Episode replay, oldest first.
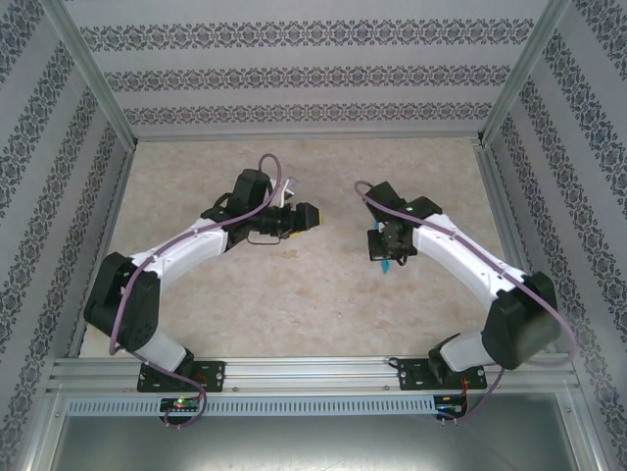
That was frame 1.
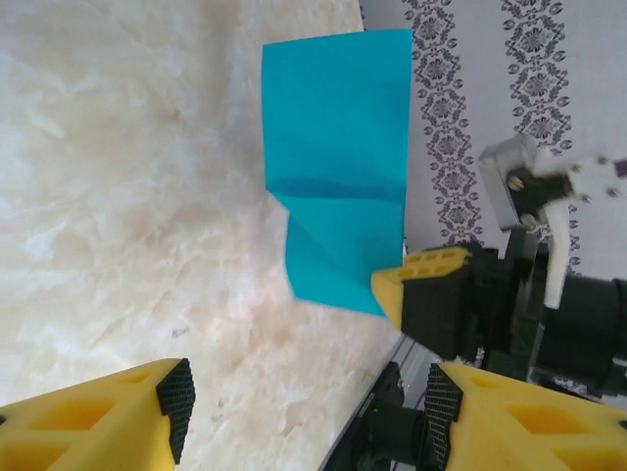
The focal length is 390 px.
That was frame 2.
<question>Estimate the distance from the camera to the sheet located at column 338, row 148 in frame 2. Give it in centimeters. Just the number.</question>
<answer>23.8</answer>
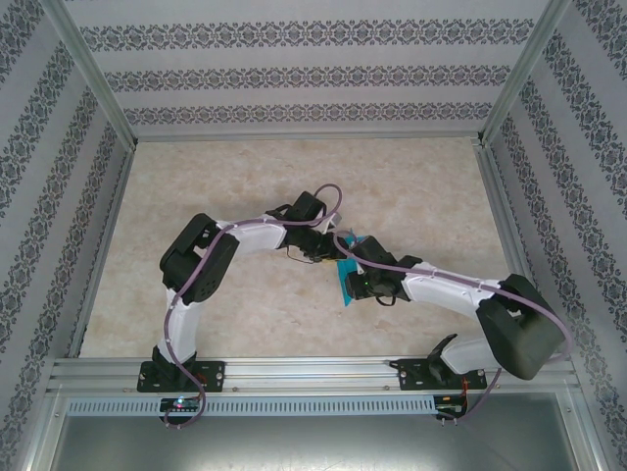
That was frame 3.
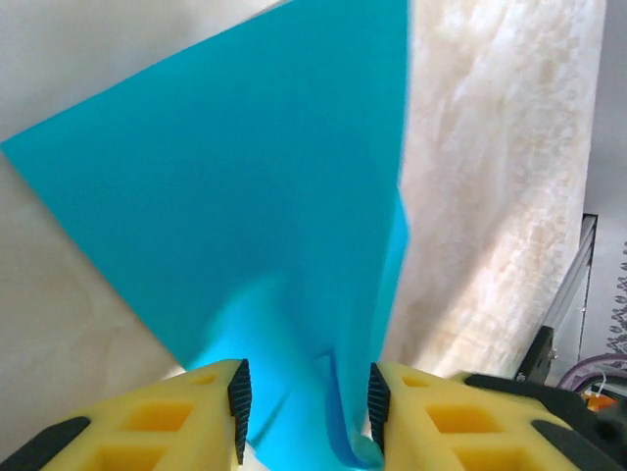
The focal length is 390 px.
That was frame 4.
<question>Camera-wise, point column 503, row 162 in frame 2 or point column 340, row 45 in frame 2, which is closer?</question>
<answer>point column 503, row 162 in frame 2</answer>
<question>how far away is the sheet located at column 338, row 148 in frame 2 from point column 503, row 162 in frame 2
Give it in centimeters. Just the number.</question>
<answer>9.6</answer>
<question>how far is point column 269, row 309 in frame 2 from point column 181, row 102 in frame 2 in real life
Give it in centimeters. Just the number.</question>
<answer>18.6</answer>
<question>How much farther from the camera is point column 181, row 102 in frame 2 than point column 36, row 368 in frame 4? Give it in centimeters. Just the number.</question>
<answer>20.6</answer>
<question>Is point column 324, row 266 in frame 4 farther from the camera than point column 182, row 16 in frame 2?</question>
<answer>No</answer>
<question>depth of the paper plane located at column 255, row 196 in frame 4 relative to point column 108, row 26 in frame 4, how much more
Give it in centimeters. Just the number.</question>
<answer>3.2</answer>
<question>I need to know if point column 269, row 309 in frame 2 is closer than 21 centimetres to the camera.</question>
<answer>No</answer>
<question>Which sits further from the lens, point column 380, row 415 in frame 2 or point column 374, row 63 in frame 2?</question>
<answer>point column 380, row 415 in frame 2</answer>
